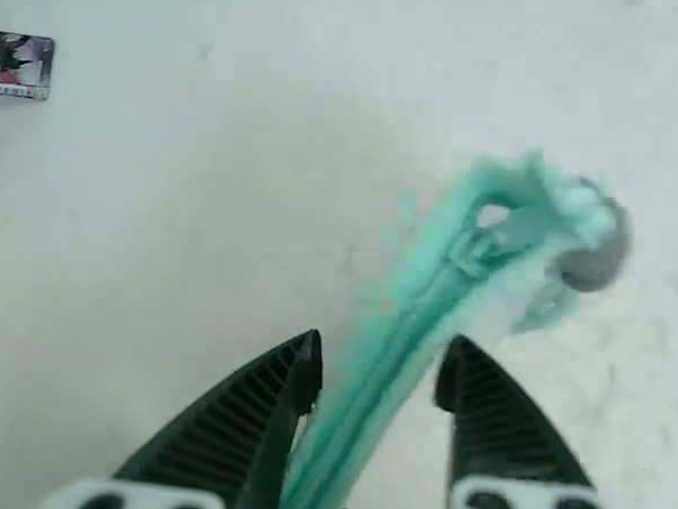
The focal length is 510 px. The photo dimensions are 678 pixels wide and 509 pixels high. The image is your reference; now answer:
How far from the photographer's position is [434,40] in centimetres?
32.2

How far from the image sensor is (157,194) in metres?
0.35

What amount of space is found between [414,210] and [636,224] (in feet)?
0.40

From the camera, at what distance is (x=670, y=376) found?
0.26 m

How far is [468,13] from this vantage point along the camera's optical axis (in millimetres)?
319

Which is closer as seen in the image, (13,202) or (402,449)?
(402,449)

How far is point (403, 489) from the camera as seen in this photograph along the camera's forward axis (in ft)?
0.94

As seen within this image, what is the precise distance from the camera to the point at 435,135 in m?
0.31

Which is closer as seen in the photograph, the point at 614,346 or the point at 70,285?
the point at 614,346

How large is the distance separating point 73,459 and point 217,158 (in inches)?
8.62

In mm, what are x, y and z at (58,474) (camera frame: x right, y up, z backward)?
(-184, -144, -342)

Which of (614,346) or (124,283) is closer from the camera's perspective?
(614,346)

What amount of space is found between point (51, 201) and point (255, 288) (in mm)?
169

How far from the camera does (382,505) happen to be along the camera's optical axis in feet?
0.95

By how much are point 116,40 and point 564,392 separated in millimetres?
380

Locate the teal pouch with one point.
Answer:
[434,318]

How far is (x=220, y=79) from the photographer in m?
0.36

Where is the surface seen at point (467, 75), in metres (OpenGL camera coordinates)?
(0.079, 0.109, -0.314)
